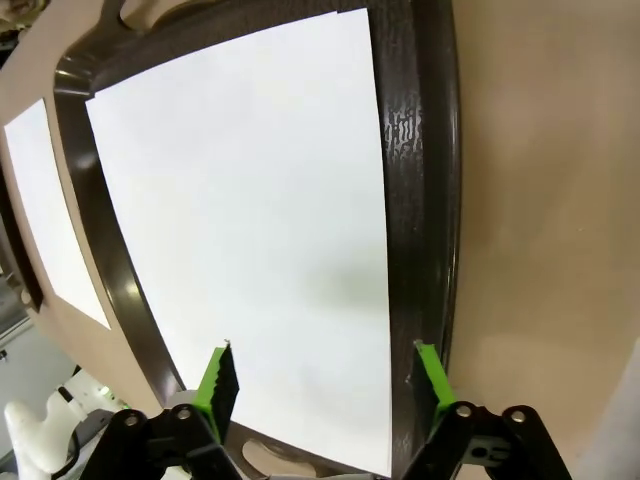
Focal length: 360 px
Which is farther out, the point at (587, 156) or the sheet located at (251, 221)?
the sheet located at (251, 221)
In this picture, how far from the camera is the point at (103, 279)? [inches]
11.1 in
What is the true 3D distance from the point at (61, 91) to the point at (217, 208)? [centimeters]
17.5 cm
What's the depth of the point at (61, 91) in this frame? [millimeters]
210 mm
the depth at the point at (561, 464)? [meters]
0.063 m
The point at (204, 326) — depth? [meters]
0.272 m
